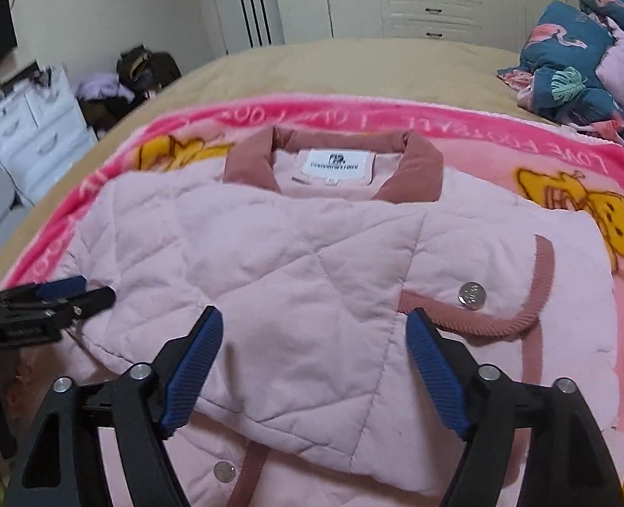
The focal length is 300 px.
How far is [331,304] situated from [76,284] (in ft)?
0.824

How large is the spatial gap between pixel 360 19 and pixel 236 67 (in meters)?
1.457

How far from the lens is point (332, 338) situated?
147 mm

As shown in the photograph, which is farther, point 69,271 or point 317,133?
point 317,133

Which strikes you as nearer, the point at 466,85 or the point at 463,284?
the point at 463,284

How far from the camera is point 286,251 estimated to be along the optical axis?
0.173m

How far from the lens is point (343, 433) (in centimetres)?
12.0

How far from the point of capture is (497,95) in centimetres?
53.8

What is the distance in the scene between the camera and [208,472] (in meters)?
0.136

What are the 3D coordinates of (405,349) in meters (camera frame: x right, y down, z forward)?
(0.047, 0.049, 0.142)

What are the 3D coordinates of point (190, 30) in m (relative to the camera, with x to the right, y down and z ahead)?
(-1.217, -2.175, 2.137)

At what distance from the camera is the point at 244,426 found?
0.131 meters

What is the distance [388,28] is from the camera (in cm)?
171.8

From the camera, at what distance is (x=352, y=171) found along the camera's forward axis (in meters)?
0.310

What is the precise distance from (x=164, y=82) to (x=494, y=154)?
6.643ft

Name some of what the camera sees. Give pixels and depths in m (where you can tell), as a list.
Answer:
- white dresser (31, 131)
- crumpled blue flamingo quilt (607, 48)
- metal snap (472, 295): 0.143 m

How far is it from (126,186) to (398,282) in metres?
0.283

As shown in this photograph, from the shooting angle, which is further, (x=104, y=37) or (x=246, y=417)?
(x=104, y=37)
